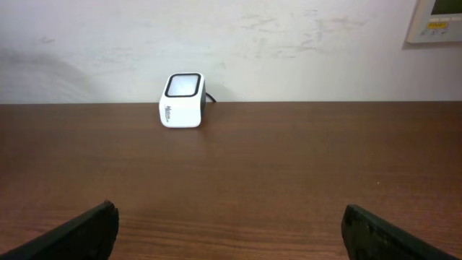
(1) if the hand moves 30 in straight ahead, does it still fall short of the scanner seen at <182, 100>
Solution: Nope
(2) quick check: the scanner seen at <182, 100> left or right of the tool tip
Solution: left
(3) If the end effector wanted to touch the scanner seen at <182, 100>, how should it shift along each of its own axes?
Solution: 4.0 in left, then 3.1 in down, then 15.9 in forward
